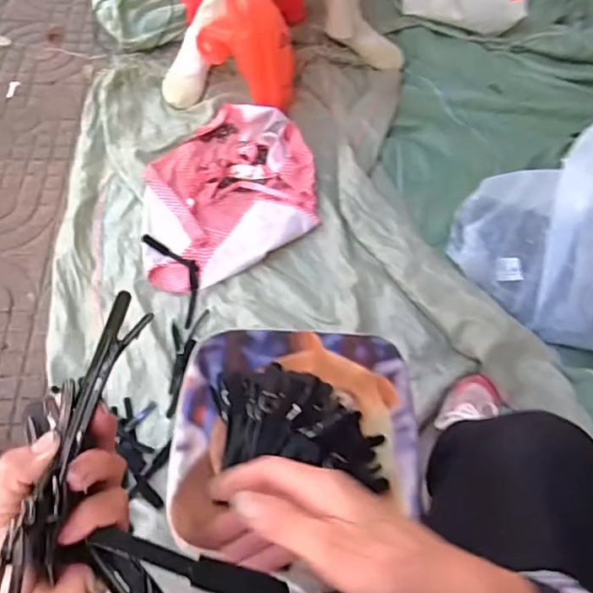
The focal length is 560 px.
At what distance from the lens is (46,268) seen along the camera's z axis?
41.69 inches

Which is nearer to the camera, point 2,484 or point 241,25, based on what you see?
point 2,484

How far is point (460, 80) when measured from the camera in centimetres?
145.5

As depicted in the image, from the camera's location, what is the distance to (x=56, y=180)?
3.898 ft

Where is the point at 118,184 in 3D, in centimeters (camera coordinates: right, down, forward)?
(-37.1, -23.4, 117.3)

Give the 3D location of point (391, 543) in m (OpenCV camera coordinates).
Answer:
(0.047, 0.122, 0.280)

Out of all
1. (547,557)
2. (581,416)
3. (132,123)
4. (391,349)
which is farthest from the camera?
(132,123)

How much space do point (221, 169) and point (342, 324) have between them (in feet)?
1.478

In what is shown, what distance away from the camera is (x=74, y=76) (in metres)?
1.389

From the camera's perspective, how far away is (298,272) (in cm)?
107.7

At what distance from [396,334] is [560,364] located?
272mm

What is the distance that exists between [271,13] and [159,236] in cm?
51.3

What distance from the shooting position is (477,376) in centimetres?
92.7

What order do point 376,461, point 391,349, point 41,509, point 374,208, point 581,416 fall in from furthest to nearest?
point 374,208 > point 581,416 > point 391,349 > point 376,461 > point 41,509

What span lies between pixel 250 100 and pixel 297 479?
1146 mm

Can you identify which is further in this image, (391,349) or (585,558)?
(391,349)

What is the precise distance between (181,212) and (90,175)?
9.16 inches

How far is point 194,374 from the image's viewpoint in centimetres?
66.5

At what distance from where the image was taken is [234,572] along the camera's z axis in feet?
1.030

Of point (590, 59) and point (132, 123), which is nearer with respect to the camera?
point (132, 123)

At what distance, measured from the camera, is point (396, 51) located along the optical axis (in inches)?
56.32

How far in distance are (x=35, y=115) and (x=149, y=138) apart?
281 mm

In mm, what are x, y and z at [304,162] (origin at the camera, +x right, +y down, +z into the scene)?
(16, -280, 1174)
